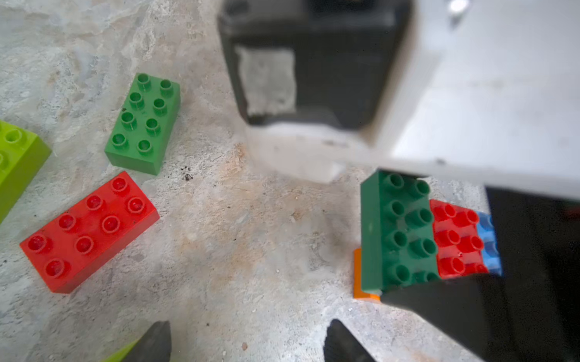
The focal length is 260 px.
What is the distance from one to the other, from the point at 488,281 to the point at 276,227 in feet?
0.36

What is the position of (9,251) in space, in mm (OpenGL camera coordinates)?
(-157, -37, -122)

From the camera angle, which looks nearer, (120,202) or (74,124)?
(120,202)

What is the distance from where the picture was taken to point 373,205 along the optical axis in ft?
0.48

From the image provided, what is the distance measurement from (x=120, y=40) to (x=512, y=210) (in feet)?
0.85

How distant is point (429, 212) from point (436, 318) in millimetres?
44

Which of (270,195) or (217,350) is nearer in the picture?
(217,350)

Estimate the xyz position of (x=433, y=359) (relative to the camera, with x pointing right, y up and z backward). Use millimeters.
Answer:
(88, -106, -181)

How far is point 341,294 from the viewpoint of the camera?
175mm

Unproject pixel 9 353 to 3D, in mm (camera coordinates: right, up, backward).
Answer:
(-140, -81, -108)

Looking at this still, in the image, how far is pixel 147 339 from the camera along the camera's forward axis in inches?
2.99

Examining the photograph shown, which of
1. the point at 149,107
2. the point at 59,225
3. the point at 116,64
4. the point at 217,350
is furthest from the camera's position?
the point at 116,64

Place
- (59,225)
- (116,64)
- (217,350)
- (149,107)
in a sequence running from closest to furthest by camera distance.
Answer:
(59,225), (217,350), (149,107), (116,64)

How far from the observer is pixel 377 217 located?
5.49 inches

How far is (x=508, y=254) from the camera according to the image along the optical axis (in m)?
0.09

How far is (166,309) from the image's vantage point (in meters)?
0.14

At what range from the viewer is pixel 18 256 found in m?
0.12

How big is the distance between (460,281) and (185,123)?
17.9 cm

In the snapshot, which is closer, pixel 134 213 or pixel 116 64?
pixel 134 213

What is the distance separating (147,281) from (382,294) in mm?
127

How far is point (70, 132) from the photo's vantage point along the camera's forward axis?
156mm

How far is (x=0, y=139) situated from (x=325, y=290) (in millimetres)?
213

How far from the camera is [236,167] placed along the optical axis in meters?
0.18
